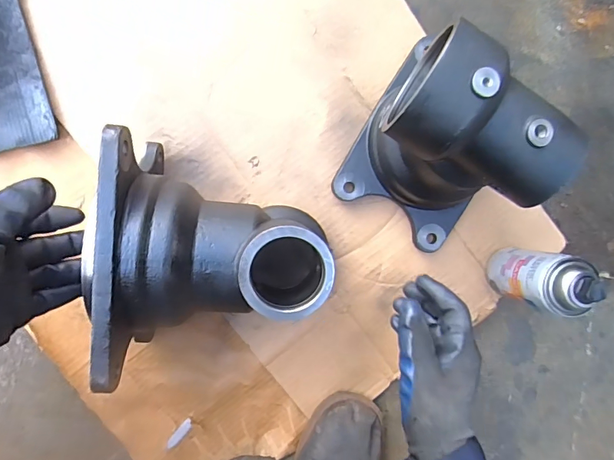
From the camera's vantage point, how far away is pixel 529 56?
0.522 m

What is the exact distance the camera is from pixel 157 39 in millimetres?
476

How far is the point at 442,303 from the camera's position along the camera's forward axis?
38.3cm

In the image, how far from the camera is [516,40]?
51.9cm

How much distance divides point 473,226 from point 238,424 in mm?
370

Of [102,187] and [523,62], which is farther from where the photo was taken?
[523,62]

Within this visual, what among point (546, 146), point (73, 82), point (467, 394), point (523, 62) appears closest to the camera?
point (546, 146)

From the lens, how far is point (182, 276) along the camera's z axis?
0.356 meters

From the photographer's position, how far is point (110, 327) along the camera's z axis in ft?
1.100

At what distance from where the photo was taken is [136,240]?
336 mm

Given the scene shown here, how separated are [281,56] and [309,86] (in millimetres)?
44

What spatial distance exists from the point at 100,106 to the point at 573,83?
57.3cm

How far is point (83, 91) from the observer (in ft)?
1.519

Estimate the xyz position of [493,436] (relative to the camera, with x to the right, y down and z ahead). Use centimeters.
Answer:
(24.8, 27.5, 53.8)

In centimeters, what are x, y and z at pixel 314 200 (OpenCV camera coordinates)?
(1.0, -3.5, 49.0)

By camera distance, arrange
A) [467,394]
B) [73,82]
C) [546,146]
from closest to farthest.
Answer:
[546,146], [467,394], [73,82]

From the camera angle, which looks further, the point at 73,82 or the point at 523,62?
the point at 523,62

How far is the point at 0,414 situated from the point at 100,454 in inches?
4.68

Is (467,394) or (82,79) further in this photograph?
(82,79)

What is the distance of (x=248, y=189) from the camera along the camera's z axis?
485 millimetres

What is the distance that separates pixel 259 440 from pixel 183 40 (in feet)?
1.523

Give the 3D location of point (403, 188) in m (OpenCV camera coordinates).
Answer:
(0.107, -0.045, 0.453)

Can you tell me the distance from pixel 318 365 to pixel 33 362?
31.2cm
